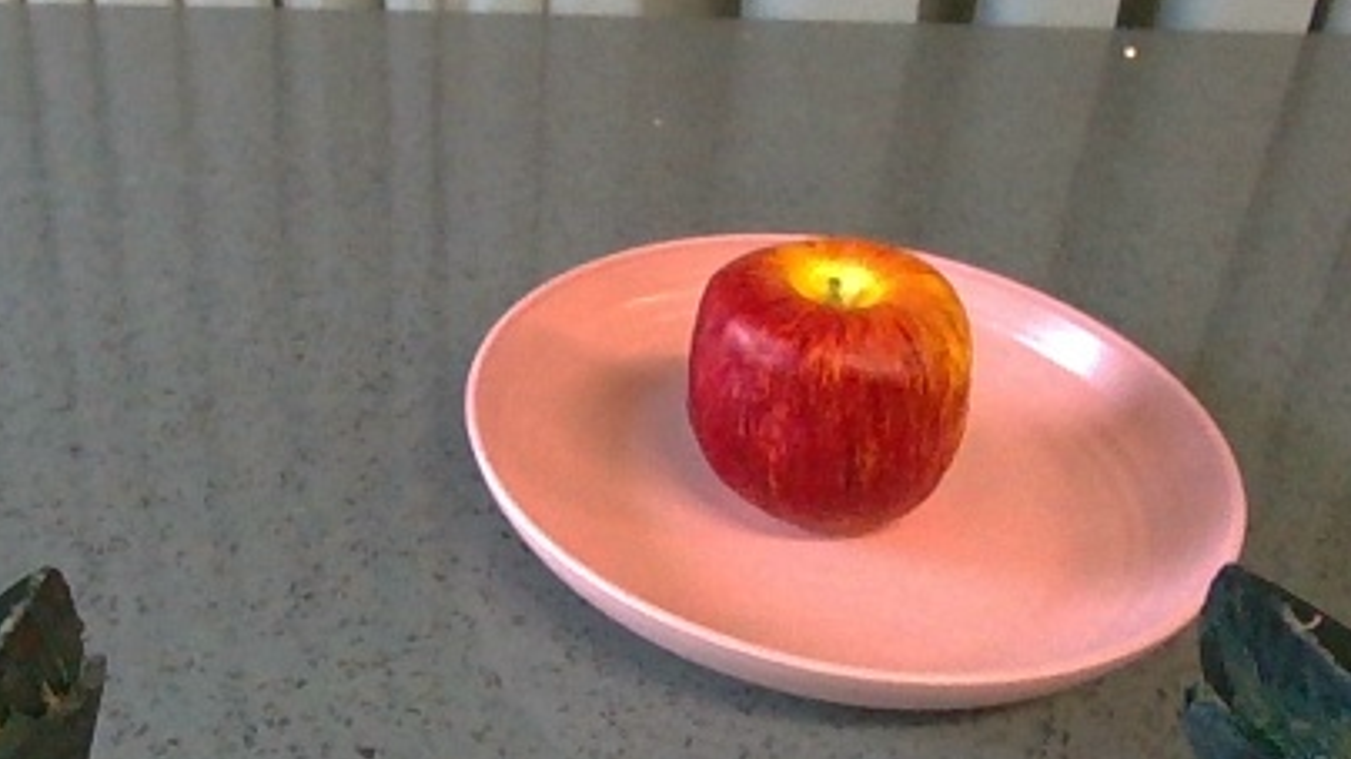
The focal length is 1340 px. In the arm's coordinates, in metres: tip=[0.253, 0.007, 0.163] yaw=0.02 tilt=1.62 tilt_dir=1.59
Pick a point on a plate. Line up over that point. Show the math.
Plate: pixel (1068, 546)
Where the gripper would land: below the image
Offset right in the image ≈ 0.141 m
Offset up in the image ≈ 0.188 m
Image right, in the arm's axes = (cos(yaw), sin(yaw)) = (cos(0.02), sin(0.02)) = (1.000, 0.020)
Image up, in the arm's axes = (-sin(yaw), cos(yaw)) = (-0.020, 1.000)
Move = offset right × image right + offset up × image up = 0.141 × (1.000, 0.020) + 0.188 × (-0.020, 1.000) = (0.137, 0.191) m
Target = tip + move = (0.253, 0.007) + (0.137, 0.191) = (0.390, 0.198) m
Length of the move = √(0.137² + 0.191²) = 0.235 m
Already lined up (within 0.02 m)? 0.235 ≥ 0.02, so no
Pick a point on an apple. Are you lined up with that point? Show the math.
Apple: pixel (827, 379)
Where the gripper would land: below the image
Offset right in the image ≈ 0.070 m
Offset up in the image ≈ 0.180 m
Image right, in the arm's axes = (cos(yaw), sin(yaw)) = (cos(0.02), sin(0.02)) = (1.000, 0.020)
Image up, in the arm's axes = (-sin(yaw), cos(yaw)) = (-0.020, 1.000)
Move = offset right × image right + offset up × image up = 0.070 × (1.000, 0.020) + 0.180 × (-0.020, 1.000) = (0.066, 0.181) m
Target = tip + move = (0.253, 0.007) + (0.066, 0.181) = (0.319, 0.188) m
Length of the move = √(0.066² + 0.181²) = 0.193 m
Lined up (within 0.02 m)? 0.193 ≥ 0.02, so no
